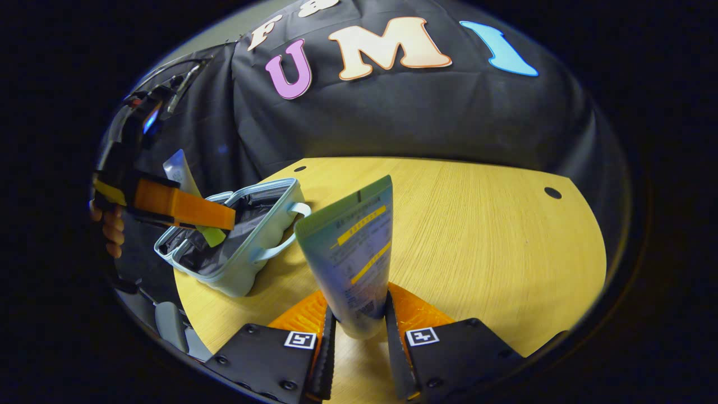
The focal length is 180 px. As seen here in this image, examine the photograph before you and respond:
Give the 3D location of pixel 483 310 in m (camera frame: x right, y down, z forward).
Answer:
(0.142, 0.134, 0.136)

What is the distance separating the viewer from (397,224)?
1.021 ft

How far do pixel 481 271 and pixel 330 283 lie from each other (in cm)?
21.4

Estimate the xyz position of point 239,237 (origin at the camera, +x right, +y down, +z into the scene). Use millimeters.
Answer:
(-276, 77, 341)

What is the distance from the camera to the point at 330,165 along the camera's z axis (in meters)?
0.66

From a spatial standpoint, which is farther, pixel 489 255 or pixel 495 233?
pixel 495 233

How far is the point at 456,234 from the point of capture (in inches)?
10.11

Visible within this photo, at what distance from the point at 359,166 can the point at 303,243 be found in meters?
0.56

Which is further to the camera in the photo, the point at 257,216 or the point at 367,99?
the point at 367,99

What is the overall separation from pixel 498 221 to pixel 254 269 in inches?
16.85

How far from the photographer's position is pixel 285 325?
78 mm

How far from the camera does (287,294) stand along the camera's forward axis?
22.1 centimetres

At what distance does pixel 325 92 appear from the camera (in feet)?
1.75

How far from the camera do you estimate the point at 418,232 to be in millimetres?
282

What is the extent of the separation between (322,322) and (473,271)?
0.660 feet

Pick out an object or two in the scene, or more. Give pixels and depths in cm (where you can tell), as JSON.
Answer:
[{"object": "blue-green tube", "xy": [353, 252]}, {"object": "bench", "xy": [477, 235], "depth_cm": 24.0}]

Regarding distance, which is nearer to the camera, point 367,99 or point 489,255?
point 489,255

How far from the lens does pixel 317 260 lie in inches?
2.57
